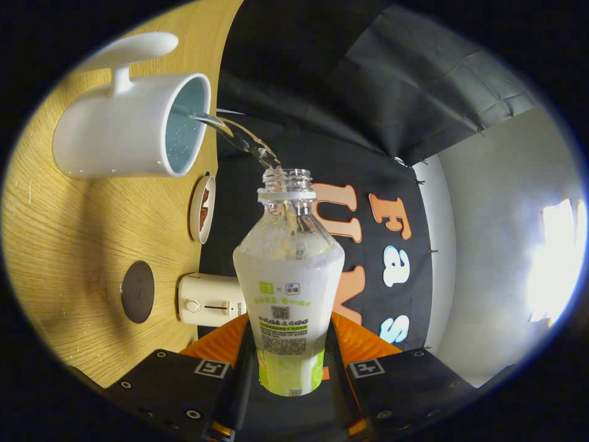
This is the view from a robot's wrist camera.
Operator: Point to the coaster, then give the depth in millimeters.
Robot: (138,291), 140 mm
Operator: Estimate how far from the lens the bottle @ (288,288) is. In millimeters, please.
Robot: Approximately 80 mm.
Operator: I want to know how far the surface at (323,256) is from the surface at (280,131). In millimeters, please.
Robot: Approximately 1085 mm.
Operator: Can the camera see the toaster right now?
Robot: Yes.
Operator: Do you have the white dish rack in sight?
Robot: No.
